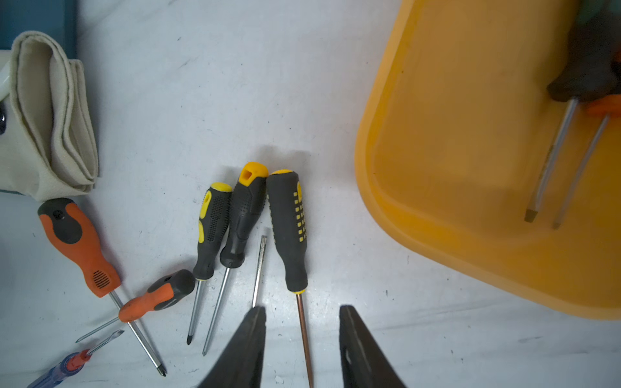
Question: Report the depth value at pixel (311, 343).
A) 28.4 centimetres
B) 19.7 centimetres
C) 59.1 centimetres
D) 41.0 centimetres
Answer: B) 19.7 centimetres

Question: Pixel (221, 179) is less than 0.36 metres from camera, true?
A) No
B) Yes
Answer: B) Yes

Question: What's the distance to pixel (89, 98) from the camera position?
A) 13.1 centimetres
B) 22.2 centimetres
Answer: B) 22.2 centimetres

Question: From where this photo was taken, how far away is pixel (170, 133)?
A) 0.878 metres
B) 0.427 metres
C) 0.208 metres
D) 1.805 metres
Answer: C) 0.208 metres

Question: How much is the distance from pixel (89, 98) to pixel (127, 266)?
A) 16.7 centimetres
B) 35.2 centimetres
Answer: A) 16.7 centimetres

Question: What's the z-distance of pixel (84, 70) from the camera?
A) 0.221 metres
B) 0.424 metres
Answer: A) 0.221 metres

